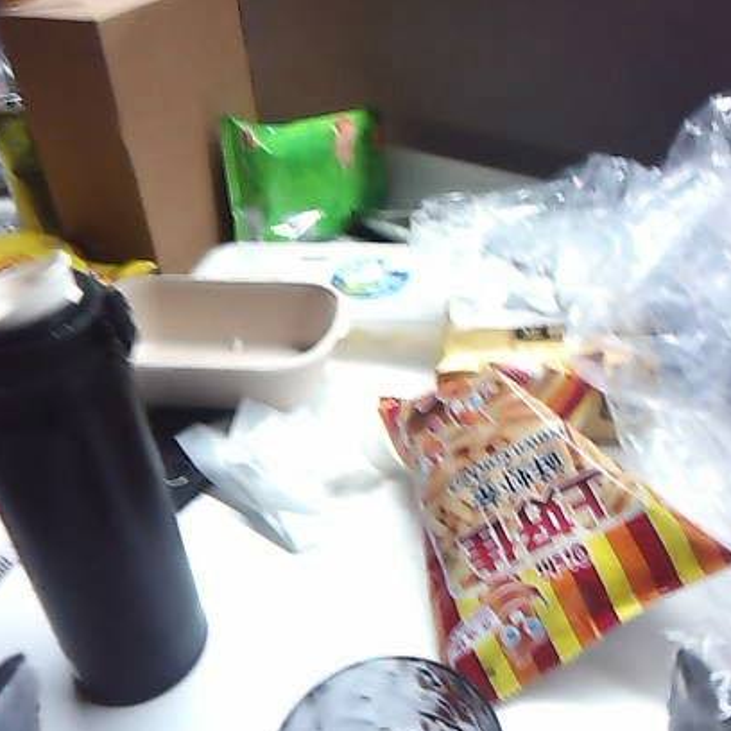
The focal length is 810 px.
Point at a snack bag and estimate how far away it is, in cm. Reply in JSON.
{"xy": [550, 545], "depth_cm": 38.3}
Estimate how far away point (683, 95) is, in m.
0.646
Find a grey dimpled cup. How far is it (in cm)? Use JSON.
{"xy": [387, 712], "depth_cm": 29.9}
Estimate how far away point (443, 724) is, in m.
0.296
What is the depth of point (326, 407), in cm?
55.4
